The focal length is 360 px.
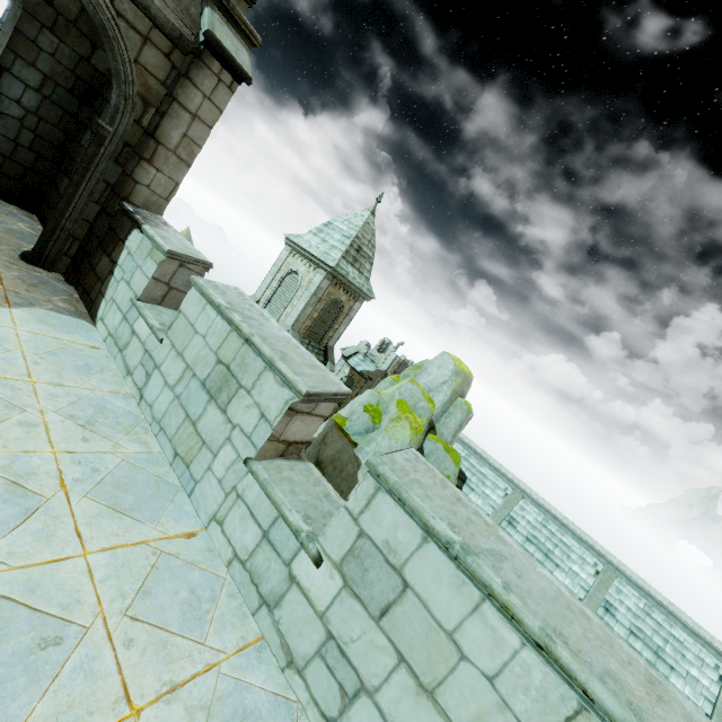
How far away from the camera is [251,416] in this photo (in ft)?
11.2

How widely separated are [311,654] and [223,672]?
0.59 meters

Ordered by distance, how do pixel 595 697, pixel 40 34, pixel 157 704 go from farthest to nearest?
pixel 40 34
pixel 157 704
pixel 595 697

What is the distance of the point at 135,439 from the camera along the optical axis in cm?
385

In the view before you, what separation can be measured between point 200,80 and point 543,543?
26.0 meters

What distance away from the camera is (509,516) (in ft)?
75.0

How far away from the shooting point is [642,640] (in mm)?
18516

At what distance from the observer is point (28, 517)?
2529mm

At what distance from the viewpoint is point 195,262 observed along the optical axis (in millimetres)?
5137

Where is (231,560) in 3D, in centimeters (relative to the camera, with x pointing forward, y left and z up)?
(313, 112, -173)

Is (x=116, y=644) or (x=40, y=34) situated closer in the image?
(x=116, y=644)

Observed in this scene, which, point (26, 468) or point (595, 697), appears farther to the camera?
point (26, 468)

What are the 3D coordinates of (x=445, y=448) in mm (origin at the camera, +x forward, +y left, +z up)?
(15508, -3610, -3756)

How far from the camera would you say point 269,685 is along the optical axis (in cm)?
254

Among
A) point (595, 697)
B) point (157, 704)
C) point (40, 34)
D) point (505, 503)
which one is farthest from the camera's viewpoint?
point (505, 503)

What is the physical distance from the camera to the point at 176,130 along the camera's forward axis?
5863 millimetres

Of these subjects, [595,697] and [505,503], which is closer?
[595,697]

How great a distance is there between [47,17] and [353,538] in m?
10.4

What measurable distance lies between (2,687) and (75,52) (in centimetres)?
1012

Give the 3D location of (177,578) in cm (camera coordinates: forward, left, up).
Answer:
(281, 143, -169)

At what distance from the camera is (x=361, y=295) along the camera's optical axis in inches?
1046

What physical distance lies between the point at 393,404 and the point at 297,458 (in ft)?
38.6

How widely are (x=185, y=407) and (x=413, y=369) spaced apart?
16.7m
